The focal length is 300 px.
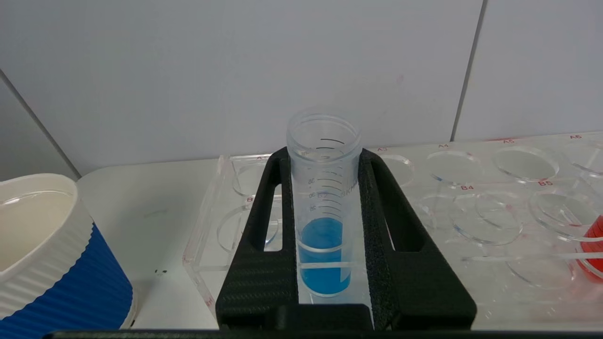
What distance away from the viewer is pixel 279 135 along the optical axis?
30.1cm

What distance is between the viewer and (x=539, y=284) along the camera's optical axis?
0.19 metres

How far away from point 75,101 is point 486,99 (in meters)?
0.38

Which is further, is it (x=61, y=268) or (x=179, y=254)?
(x=179, y=254)

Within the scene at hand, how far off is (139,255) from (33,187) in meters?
0.11

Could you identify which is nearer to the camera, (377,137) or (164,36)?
(164,36)

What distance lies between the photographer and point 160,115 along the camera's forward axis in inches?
11.51

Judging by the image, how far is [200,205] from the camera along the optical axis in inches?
11.71

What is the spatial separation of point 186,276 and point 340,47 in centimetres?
21.9

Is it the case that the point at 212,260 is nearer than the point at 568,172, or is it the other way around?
the point at 212,260

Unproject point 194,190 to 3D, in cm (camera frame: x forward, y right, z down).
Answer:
(31.1, -10.7, 2.4)

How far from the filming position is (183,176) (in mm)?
327

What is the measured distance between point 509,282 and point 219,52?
26.7cm

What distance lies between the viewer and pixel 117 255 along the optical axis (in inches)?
10.15

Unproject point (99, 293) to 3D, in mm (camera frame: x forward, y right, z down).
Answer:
(175, -115, 73)

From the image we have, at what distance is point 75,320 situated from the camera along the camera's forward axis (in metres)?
0.17

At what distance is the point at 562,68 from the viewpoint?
0.840 ft
